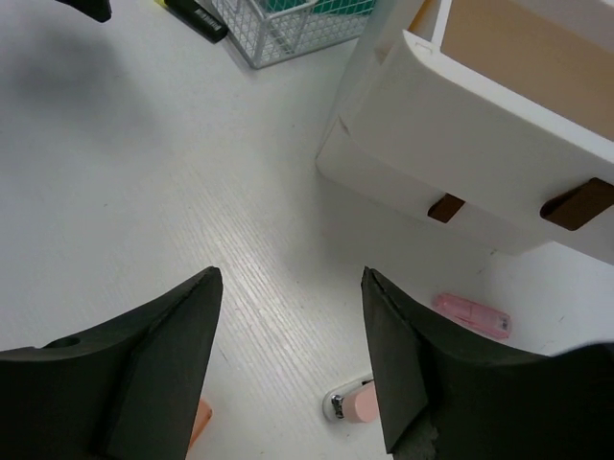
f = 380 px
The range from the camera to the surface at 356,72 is 13.1in.
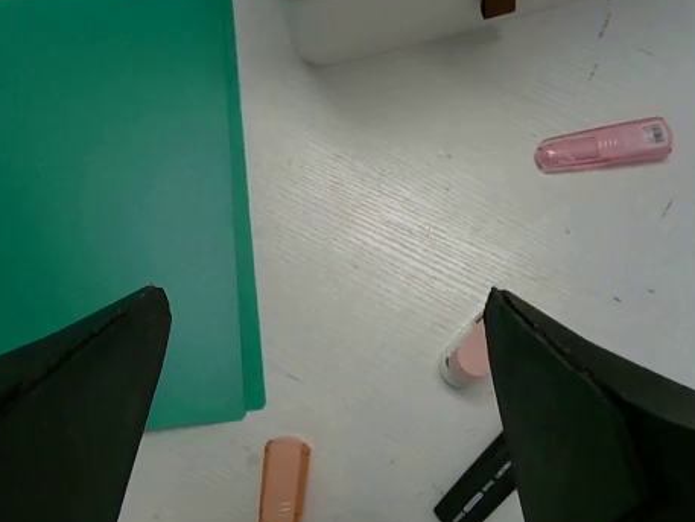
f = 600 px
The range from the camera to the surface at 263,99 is 16.5in.
